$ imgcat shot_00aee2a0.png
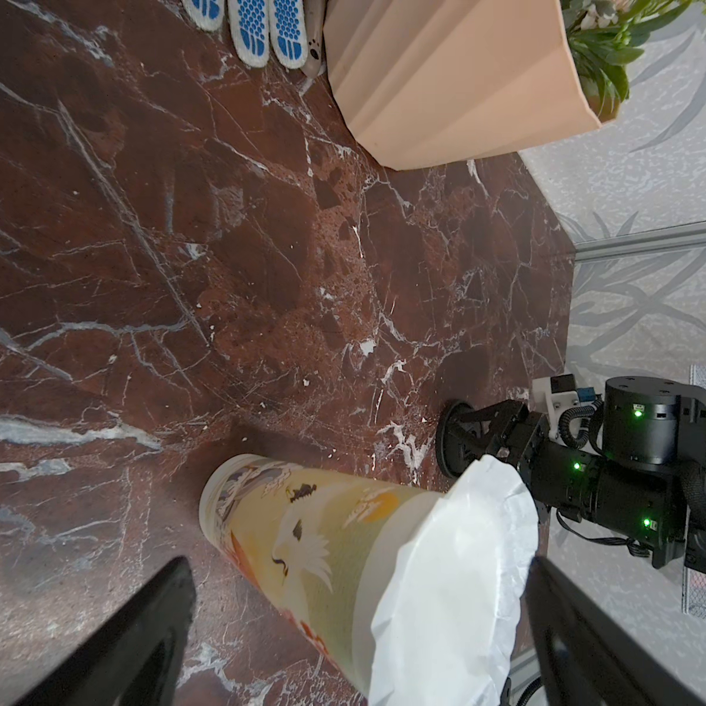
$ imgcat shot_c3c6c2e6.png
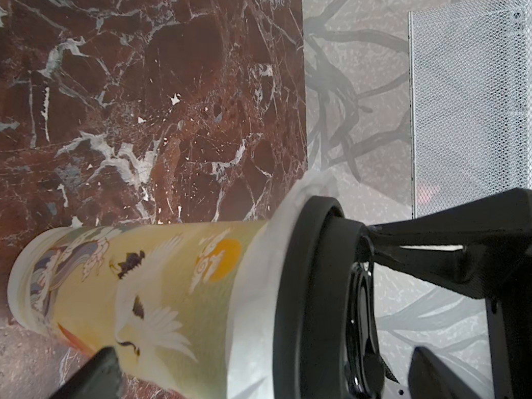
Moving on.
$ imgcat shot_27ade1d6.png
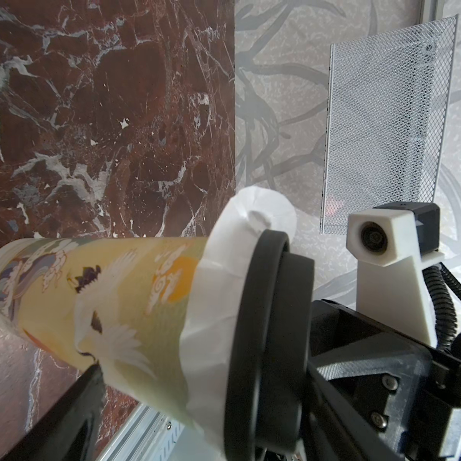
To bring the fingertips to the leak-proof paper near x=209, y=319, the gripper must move one centimetre to the right, three centimetres up and zero centimetres back.
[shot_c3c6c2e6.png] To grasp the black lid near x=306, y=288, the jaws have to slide right.
